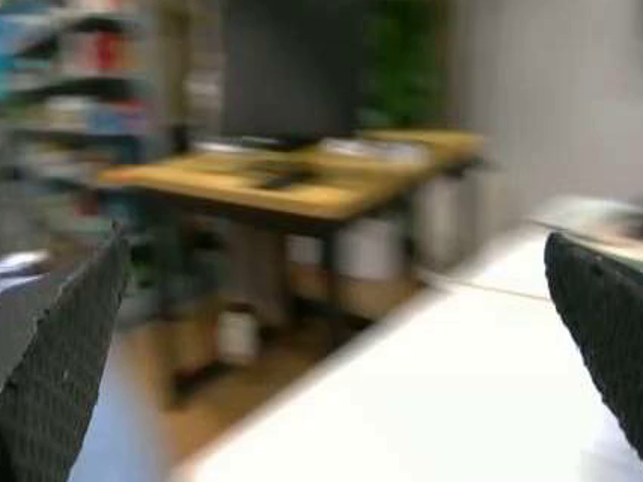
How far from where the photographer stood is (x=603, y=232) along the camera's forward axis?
689 mm

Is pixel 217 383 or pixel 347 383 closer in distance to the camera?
pixel 347 383

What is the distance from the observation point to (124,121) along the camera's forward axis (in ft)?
8.801

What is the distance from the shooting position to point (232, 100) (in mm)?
1376

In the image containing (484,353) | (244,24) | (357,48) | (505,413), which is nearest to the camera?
(505,413)

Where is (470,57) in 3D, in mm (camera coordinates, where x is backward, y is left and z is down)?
(-2700, -808, -743)

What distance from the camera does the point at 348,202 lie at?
3.815 ft

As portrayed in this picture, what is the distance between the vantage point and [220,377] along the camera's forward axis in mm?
2113

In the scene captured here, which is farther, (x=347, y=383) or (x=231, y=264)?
(x=231, y=264)

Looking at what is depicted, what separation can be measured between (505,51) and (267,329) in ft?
5.308

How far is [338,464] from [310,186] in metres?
0.903

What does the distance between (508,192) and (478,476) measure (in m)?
2.528

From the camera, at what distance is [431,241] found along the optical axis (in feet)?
8.380

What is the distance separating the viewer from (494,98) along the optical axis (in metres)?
2.659

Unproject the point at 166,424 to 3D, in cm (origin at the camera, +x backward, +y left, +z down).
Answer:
(-187.4, 60.4, 53.7)

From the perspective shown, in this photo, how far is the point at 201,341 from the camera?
7.761 feet

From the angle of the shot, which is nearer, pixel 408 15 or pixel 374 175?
pixel 374 175

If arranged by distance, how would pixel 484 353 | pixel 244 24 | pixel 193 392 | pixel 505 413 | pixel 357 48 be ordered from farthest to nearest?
pixel 193 392
pixel 244 24
pixel 357 48
pixel 484 353
pixel 505 413

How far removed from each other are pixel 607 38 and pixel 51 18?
2.819 m

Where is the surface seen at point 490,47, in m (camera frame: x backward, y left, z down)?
(-2.621, -0.885, -0.761)

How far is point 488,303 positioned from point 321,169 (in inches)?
33.85

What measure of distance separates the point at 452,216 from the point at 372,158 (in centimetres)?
121.7

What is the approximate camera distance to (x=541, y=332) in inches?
19.77
